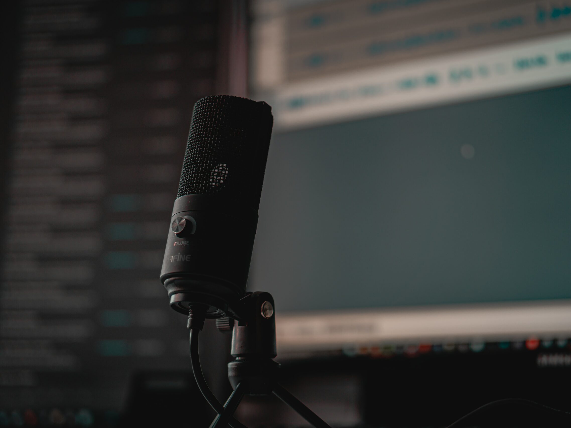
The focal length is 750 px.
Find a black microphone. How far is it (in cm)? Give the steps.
Location: (216, 204)
Edges: (207, 316), (235, 97)
Span in pixels = √((235 − 207)² + (316 − 97)²) = 221 px
Actual span ≈ 14.9 cm
Depth = focal length × actual span ÷ span in pixels = 750 × 14.9 ÷ 221 = 50.6 cm
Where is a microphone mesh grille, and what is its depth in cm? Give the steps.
Location: (227, 150)
Edges: (218, 199), (236, 97)
Span in pixels = √((236 − 218)² + (199 − 97)²) = 104 px
Actual span ≈ 7.1 cm
Depth = focal length × actual span ÷ span in pixels = 750 × 7.1 ÷ 104 = 51.2 cm
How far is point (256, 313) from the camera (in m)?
0.533
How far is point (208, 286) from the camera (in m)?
0.488
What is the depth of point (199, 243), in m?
0.491
